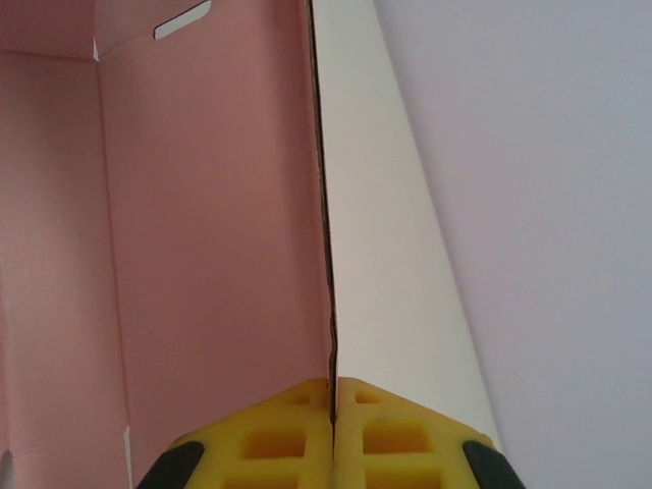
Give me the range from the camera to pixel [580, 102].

Around 0.429 m.

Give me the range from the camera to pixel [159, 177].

Around 0.161 m.

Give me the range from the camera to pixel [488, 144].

Around 0.491 m.

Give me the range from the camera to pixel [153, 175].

Around 0.163 m.

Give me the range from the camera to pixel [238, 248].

Around 0.148 m.

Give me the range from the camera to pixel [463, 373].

Around 0.473 m.

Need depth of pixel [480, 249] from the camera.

It's about 0.521 m away.

